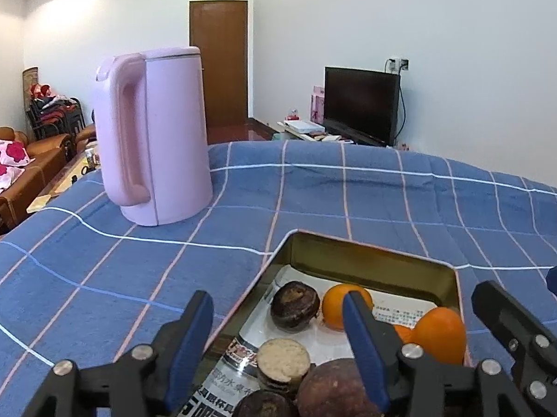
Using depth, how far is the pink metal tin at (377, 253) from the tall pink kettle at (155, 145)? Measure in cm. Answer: Straight line: 25.6 centimeters.
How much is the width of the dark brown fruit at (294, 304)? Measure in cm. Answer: About 3.4 centimeters across.
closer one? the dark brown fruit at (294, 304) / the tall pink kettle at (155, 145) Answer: The dark brown fruit is nearer.
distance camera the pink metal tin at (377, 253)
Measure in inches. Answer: The depth is 8.8 inches.
